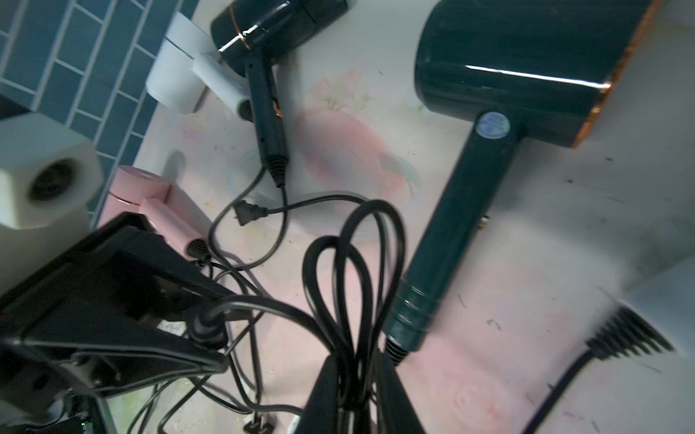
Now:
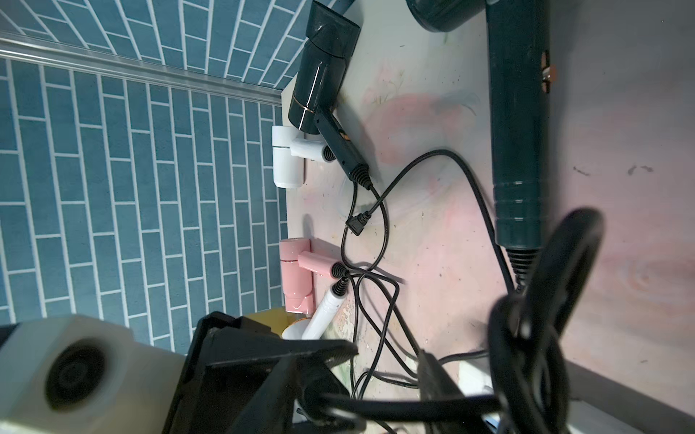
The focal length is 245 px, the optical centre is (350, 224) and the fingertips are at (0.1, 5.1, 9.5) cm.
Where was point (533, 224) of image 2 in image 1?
[415, 331]
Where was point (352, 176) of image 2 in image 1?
[266, 161]
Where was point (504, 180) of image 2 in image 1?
[412, 283]
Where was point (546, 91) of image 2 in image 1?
[474, 234]
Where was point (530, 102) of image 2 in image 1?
[461, 236]
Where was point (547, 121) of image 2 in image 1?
[463, 257]
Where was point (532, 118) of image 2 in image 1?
[456, 249]
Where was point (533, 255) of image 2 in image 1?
[404, 355]
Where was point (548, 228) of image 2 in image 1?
[424, 339]
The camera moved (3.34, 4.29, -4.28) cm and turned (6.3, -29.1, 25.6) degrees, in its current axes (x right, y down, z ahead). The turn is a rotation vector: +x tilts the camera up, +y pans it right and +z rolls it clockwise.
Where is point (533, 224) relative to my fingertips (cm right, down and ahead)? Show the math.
Same point in image 1: (415, 331)
Lens distortion: small
Without the rotation = (415, 331) rotated by (-6.3, 29.1, -25.6) degrees = (672, 324)
Parallax in x = 672 - 533 = 139 px
Pixels from centre = 672 - 350 = 322 px
Depth = (focal length * move right - pixels from centre * move ahead) / parallax = (245 * 3.34 - 322 * (-4.28)) / 139 = (818.3 - (-1378.16)) / 139 = 2196.46 / 139 = 15.8 cm
Right of the camera = (x - centre x) * depth / focal length = (533 - 350) * 15.8 / 245 = 11.8 cm
Down from the camera = (y - centre y) * depth / focal length = (224 - 224) * 15.8 / 245 = 0.0 cm
Offset = (right, down, depth) - fingertips = (11.8, 0.0, 15.8) - (0.1, 5.1, 9.5) = (11.7, -5.1, 6.3) cm
Between the fingers? no
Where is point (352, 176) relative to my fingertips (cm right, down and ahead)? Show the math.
Same point in image 1: (266, 161)
Lens distortion: small
Without the rotation = (266, 161) rotated by (-6.3, 29.1, -25.6) degrees = (379, 204)
Parallax in y = 204 - 176 = 28 px
Pixels from centre = 204 - 224 = -20 px
Depth = (focal length * move down - pixels from centre * move ahead) / parallax = (245 * 4.29 - (-20) * (-4.28)) / 28 = (1051.05 - 85.6) / 28 = 965.45 / 28 = 34.5 cm
Right of the camera: about 0.4 cm
Down from the camera: about -6.3 cm
Offset = (right, down, depth) - fingertips = (0.4, -6.3, 34.5) - (0.1, 5.1, 9.5) = (0.3, -11.4, 25.0) cm
Between the fingers? no
